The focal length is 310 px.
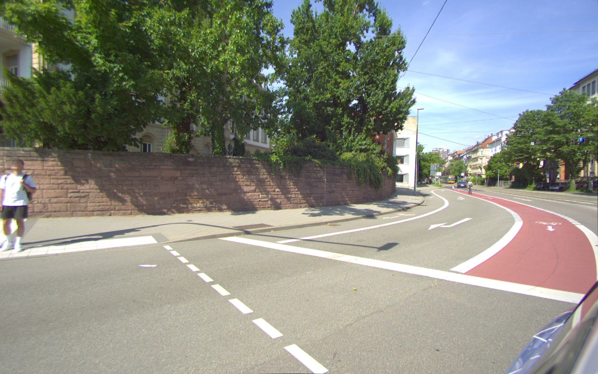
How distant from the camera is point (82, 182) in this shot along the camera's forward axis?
11107 mm

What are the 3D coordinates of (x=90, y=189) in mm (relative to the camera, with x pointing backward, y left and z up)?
(-11207, 7413, -207)

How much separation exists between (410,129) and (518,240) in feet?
187

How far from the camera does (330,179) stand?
17.2 metres

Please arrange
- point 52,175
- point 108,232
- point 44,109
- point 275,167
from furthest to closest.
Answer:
point 275,167
point 52,175
point 44,109
point 108,232

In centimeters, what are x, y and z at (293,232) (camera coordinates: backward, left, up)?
(-958, 4, -145)

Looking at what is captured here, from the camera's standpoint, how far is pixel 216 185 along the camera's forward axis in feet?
43.1

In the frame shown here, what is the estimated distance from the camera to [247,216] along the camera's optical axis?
12.2 metres

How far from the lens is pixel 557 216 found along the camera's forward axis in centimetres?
1396

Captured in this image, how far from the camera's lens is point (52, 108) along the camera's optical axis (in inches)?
360

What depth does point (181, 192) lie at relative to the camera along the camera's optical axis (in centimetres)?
1249

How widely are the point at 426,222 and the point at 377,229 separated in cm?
298

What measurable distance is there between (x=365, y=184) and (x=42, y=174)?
54.4 ft

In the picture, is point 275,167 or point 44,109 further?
point 275,167

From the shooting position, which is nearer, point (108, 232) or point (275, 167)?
point (108, 232)

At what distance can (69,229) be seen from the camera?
29.1 feet

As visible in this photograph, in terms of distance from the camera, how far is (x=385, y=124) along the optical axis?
26209 millimetres

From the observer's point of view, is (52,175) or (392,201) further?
(392,201)

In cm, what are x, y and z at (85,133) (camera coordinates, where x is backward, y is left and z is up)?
(-1034, 701, 159)

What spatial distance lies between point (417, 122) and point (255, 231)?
58745 mm

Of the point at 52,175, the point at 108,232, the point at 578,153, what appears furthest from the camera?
the point at 578,153

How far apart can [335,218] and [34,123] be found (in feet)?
34.6

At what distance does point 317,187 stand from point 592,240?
35.3ft
